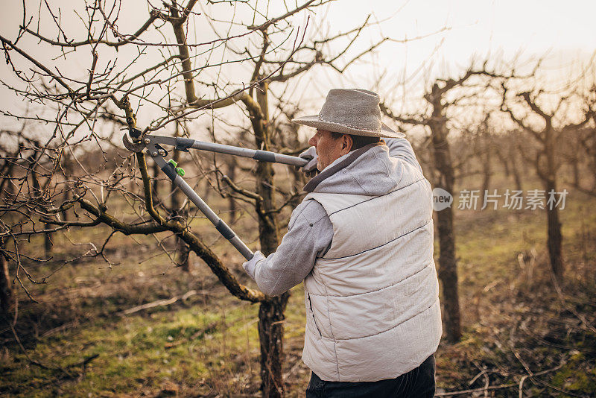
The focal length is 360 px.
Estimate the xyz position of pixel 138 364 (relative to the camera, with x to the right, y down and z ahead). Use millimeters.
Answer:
(-1989, 2054, 4539)

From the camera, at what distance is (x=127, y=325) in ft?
18.8

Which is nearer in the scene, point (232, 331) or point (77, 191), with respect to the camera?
point (77, 191)

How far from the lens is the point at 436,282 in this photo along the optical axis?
1934mm

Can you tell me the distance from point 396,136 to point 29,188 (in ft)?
6.34

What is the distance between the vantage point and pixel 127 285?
7.25 m

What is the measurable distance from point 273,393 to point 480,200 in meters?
16.2

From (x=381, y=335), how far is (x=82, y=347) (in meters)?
4.90

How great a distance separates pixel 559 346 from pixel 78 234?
465 inches

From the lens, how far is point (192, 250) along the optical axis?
2.38 m

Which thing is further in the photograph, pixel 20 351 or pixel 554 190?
pixel 554 190

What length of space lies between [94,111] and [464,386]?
15.0 feet

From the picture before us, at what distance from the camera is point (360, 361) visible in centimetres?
166

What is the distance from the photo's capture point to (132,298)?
674cm

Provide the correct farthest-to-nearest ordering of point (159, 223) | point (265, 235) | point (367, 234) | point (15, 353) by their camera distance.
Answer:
point (15, 353) > point (265, 235) > point (159, 223) > point (367, 234)

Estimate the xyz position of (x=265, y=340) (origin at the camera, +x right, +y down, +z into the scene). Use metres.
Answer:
(-0.27, 1.18, 3.04)

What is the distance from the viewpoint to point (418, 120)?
4.12 metres

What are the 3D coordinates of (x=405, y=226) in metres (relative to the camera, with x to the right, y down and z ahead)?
(0.50, 0.13, 1.69)

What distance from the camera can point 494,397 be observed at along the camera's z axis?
3885 millimetres

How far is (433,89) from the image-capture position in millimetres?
4824

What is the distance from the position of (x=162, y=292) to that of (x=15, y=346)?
252 centimetres

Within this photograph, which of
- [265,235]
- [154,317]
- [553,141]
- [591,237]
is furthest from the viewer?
[591,237]

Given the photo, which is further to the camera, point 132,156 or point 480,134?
point 480,134
